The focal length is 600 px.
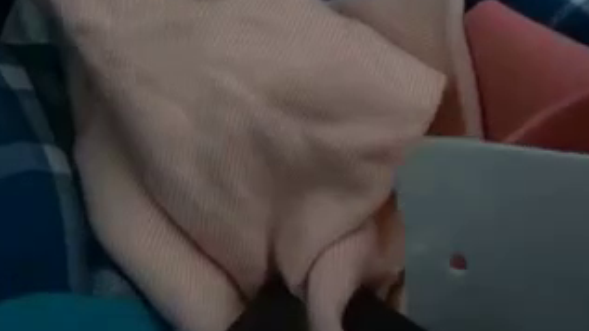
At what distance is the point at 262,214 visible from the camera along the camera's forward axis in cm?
10.3

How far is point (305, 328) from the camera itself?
8.9 centimetres

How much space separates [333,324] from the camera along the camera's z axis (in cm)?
9.0

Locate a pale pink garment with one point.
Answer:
[222, 92]

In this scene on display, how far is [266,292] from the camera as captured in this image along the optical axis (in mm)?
100
